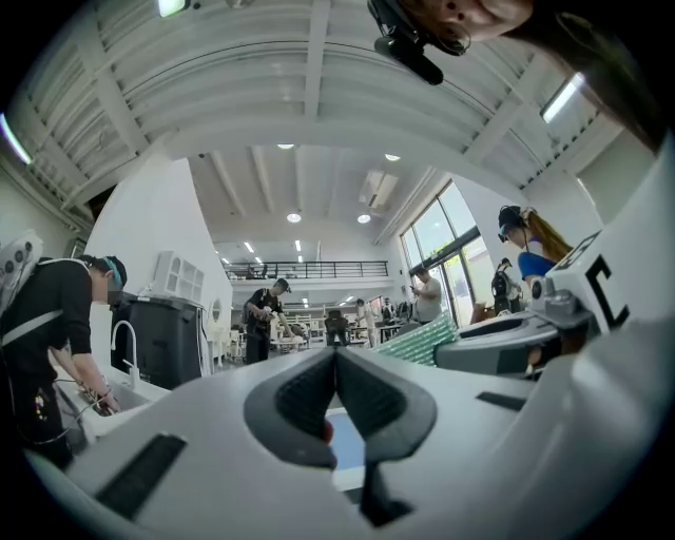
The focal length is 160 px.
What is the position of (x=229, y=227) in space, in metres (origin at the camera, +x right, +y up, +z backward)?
(-4.723, 1.936, -6.257)

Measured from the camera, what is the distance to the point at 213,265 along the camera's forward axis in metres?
3.138

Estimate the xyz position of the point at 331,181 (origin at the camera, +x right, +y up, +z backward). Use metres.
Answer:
(-0.095, 3.312, -5.480)

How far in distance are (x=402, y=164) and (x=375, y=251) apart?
3.857 meters

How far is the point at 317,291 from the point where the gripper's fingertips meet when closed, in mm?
6731

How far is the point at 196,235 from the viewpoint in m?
2.511

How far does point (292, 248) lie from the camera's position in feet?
24.988

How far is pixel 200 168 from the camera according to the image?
3.858m

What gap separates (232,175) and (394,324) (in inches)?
265.89

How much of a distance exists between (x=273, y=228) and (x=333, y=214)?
2754mm

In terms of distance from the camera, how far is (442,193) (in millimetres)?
4046

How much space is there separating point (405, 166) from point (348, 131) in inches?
182.91

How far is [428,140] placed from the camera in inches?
49.29

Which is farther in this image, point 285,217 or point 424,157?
point 285,217

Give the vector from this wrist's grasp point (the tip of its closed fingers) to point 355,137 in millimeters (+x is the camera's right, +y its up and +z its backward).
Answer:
(180, 1206, -1022)

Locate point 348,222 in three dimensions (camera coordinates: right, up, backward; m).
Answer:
(0.684, 2.305, -7.359)

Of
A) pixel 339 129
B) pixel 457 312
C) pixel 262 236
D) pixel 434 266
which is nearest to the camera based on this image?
pixel 339 129

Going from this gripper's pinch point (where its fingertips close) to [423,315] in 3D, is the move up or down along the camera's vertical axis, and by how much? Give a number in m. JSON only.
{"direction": "down", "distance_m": 0.632}

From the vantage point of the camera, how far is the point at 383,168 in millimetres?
4653

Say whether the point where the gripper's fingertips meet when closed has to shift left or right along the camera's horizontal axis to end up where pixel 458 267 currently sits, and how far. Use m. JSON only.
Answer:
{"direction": "right", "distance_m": 3.469}

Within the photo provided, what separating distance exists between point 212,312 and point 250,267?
3641mm

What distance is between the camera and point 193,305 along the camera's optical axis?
1033 millimetres

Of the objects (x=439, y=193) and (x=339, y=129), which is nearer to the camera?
(x=339, y=129)

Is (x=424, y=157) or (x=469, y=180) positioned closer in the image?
(x=424, y=157)

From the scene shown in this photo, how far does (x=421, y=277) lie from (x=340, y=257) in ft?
15.528

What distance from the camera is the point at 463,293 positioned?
3597 mm

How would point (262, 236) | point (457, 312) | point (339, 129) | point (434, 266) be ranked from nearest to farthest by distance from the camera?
point (339, 129) < point (457, 312) < point (434, 266) < point (262, 236)
